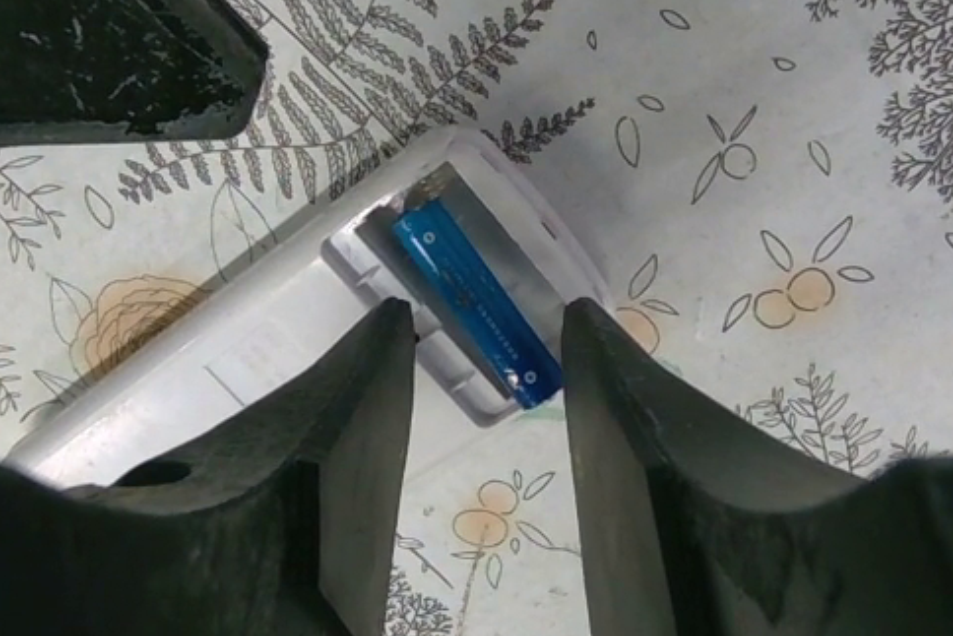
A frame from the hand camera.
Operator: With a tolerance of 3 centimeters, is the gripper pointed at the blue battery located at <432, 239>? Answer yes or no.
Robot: yes
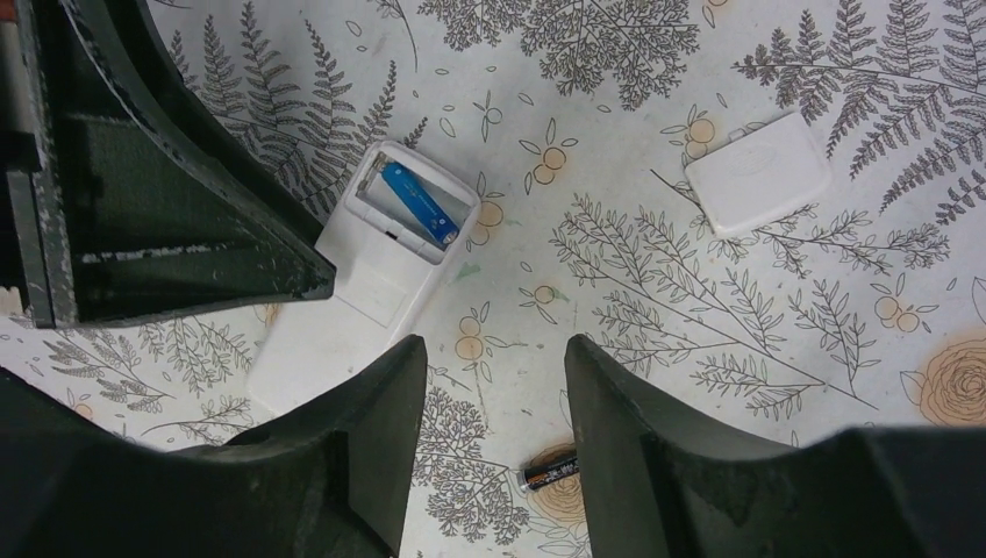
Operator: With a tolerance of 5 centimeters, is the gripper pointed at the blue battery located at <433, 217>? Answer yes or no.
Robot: yes
